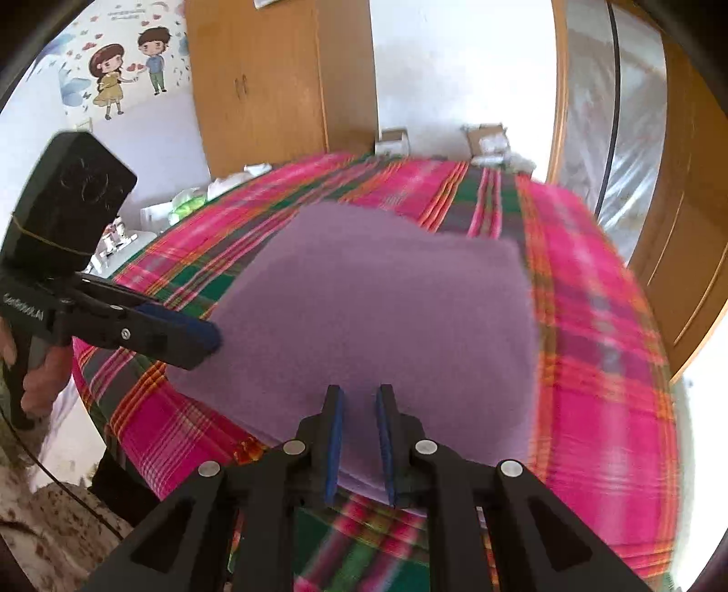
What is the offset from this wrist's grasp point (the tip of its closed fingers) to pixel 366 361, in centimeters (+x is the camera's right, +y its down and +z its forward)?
(0.2, -1.5, 1.2)

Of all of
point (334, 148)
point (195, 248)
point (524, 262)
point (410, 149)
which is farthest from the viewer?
point (410, 149)

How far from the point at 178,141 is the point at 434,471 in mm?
1671

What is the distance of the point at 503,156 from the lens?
3.174ft

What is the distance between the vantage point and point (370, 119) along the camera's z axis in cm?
118.6

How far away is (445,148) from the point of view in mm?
1230

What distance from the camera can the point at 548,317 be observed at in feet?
0.641

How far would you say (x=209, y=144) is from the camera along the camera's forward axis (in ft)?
3.678

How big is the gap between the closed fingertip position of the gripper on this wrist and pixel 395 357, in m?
0.027

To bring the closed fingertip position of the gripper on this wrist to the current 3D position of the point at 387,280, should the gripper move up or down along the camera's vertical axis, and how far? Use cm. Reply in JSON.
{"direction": "up", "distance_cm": 6.1}

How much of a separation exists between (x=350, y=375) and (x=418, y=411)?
38 millimetres

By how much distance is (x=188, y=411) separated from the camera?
15.8cm

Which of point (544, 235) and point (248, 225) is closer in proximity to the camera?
point (544, 235)

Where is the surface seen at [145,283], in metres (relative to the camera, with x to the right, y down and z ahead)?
(-0.280, -0.045, 0.283)

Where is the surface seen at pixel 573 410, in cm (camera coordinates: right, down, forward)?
(13.8, 5.9, 13.4)

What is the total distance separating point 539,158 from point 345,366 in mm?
1538

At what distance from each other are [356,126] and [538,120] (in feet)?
3.021

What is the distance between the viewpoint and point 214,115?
98.1 cm

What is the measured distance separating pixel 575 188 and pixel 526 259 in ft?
5.421

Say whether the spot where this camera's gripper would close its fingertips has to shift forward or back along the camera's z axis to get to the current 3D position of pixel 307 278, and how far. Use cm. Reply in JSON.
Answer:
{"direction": "forward", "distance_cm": 5.2}

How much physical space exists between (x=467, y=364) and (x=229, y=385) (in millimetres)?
129

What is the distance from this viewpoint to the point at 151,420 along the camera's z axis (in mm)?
151

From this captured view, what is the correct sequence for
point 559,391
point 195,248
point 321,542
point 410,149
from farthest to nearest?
1. point 410,149
2. point 195,248
3. point 559,391
4. point 321,542

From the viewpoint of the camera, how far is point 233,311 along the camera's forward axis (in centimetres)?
16.3

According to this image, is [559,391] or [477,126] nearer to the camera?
[559,391]

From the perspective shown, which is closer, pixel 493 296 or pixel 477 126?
pixel 493 296

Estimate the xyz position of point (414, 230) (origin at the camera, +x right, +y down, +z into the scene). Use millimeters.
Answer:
(48, -77, 235)
